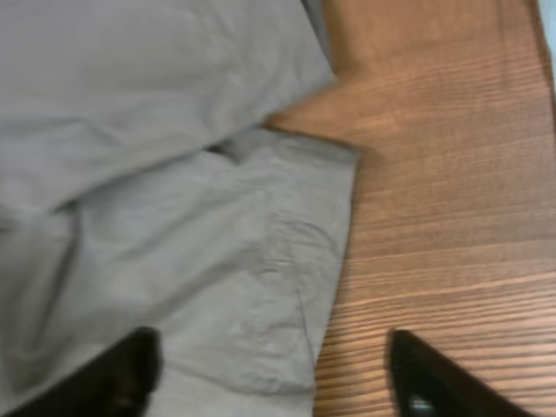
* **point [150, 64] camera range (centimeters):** 30
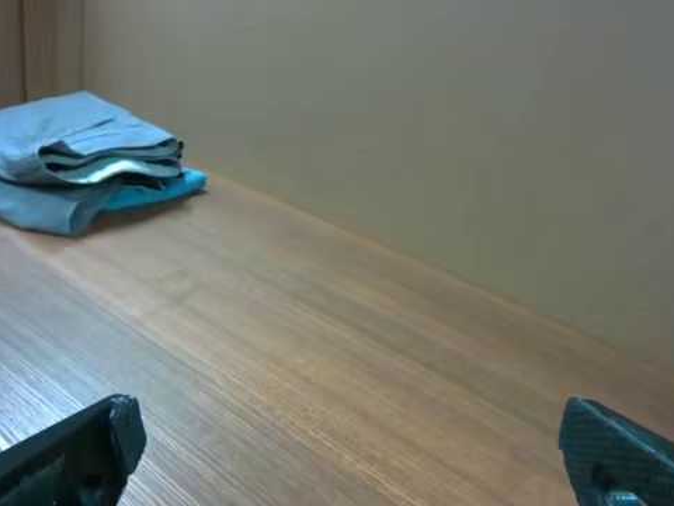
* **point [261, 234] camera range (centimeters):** 63
